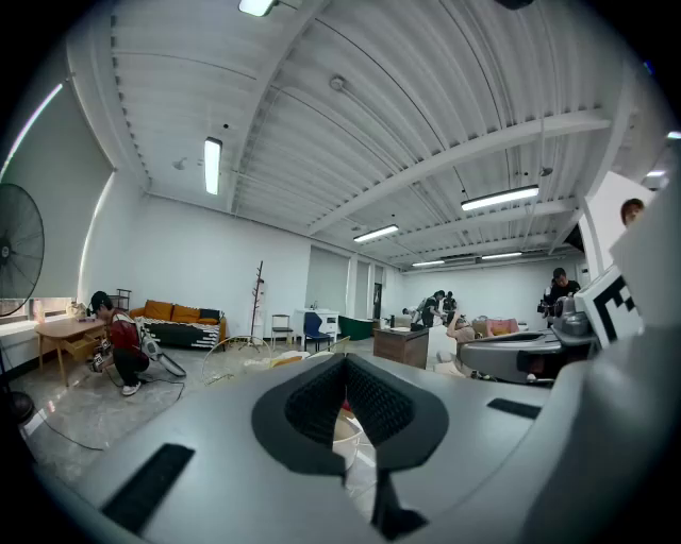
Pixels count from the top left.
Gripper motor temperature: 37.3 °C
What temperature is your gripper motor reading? 37.3 °C
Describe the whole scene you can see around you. This is a wide fisheye view of a large white room with a ribbed ceiling, strip lights and a shiny grey floor. Furniture such as a sofa, desks and chairs stands around the room, and several people are busy on both sides. A grey gripper with dark textured pads fills the foreground.
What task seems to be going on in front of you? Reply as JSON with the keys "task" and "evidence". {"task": "people appear to be using hand-held devices around furniture, possibly to record manipulation data", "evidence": "one person crouches at a desk by the window with a device, and others hold equipment on the right"}
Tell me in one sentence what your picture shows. It shows a fisheye view past a grey gripper into a bright white room where several people are working among scattered furniture.
how far away is the coat stand at pixel (255, 303) from the point at (443, 366)
Use cm. Reply in plain English. Estimated: 319 centimetres.
Which one is farther, camera-wise: the coat stand at pixel (255, 303) or the point at (443, 366)? Reply in plain English. The coat stand at pixel (255, 303) is more distant.
